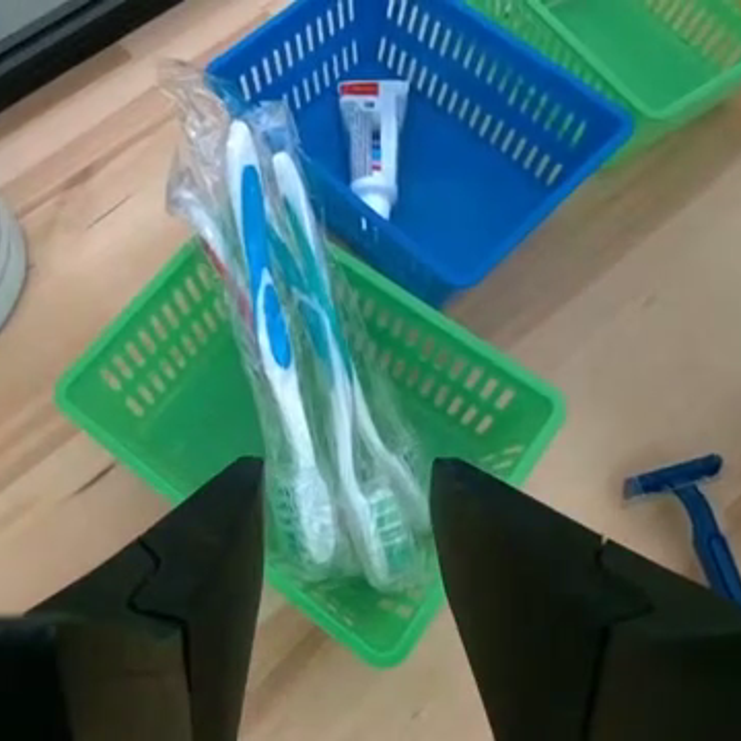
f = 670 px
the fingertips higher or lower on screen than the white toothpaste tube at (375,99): lower
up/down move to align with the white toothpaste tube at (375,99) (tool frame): up 7.3 cm
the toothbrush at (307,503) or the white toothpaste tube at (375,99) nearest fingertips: toothbrush
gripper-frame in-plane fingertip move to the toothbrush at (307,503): left 0.5 cm, down 6.7 cm
